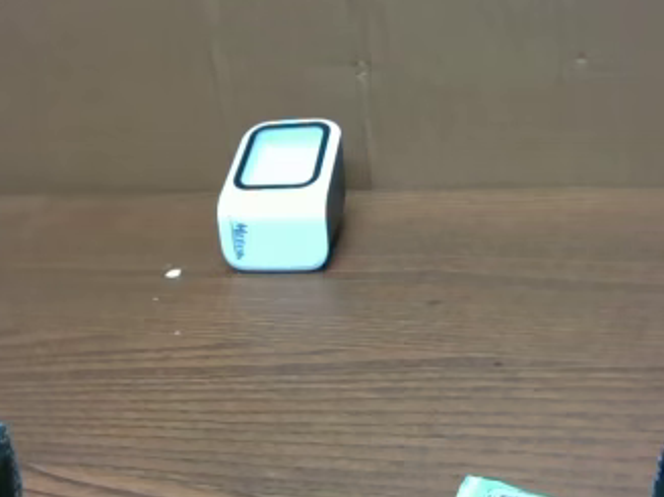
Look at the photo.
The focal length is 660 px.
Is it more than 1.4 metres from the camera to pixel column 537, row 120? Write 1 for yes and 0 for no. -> 0
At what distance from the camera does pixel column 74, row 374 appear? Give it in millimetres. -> 446 millimetres.
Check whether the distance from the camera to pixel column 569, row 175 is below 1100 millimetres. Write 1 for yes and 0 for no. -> 1
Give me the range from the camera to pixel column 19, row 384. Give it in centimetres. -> 44.4 centimetres.
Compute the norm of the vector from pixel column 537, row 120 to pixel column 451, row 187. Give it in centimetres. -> 10.2 centimetres.
